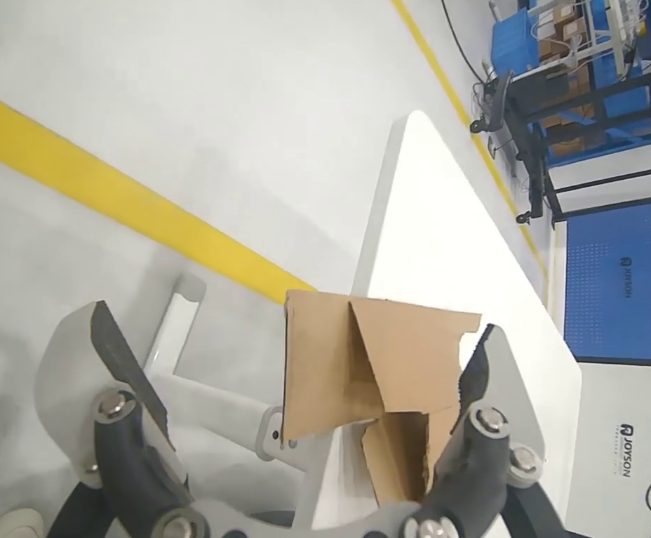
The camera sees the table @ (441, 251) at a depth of 0.298 m.
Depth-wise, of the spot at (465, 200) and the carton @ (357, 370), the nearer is the carton @ (357, 370).
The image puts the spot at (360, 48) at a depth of 1.359 m.
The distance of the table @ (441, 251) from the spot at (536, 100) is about 2.465 m.
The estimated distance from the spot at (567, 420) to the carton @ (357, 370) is 0.842 m.
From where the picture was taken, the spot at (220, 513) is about 0.056 m away.
